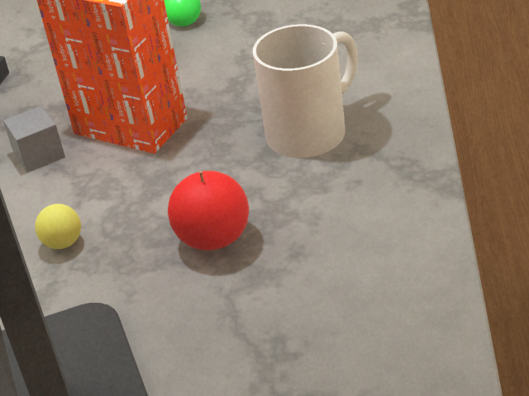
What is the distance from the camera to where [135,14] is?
1040 mm

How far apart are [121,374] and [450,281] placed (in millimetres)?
273

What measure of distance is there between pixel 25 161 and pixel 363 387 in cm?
42.9

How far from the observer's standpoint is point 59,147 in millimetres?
1126

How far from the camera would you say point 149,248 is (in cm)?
101.6

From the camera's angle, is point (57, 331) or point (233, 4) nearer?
point (57, 331)

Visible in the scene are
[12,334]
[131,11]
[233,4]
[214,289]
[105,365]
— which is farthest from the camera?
[233,4]

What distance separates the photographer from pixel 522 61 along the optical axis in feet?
7.912

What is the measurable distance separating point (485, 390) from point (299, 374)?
13.9cm

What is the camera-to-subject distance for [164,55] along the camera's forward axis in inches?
43.18

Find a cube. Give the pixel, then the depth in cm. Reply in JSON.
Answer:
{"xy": [34, 139], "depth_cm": 110.7}

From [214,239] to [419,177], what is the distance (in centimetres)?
20.2

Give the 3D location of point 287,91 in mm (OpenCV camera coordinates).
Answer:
(20, -96, 1043)

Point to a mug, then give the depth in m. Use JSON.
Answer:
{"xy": [303, 91], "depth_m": 1.043}

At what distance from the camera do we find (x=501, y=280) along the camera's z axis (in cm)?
192.9

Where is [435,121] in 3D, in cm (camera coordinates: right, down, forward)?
(16.2, -7.3, 110.8)

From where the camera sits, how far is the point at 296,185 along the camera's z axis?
1059 millimetres

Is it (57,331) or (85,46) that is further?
(85,46)

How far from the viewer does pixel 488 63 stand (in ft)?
7.940
